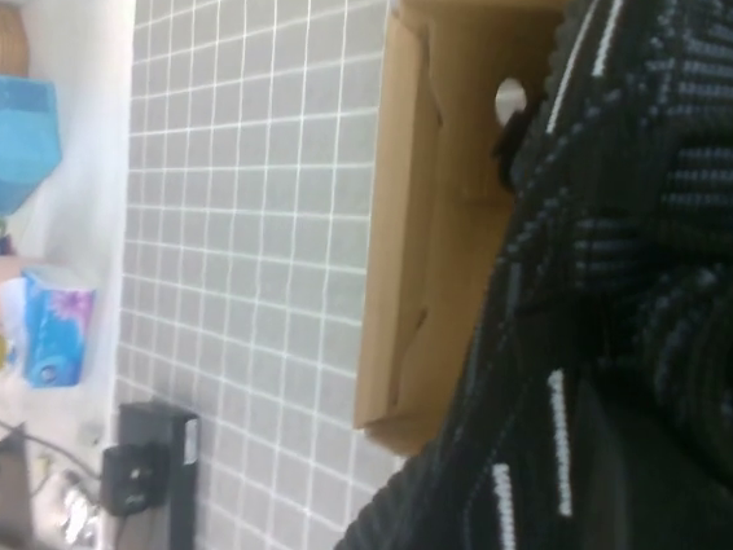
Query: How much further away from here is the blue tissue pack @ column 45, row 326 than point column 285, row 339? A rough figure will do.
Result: The blue tissue pack @ column 45, row 326 is 316 mm farther back.
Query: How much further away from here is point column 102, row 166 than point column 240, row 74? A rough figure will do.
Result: Point column 102, row 166 is 249 mm farther back.
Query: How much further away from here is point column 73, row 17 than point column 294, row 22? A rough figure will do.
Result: Point column 73, row 17 is 399 mm farther back.
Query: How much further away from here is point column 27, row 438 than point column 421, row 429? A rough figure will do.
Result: Point column 27, row 438 is 754 mm farther back.
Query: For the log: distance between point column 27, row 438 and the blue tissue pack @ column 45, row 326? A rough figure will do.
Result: Approximately 256 mm.
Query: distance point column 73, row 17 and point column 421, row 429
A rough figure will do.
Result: Around 898 mm, point to point.
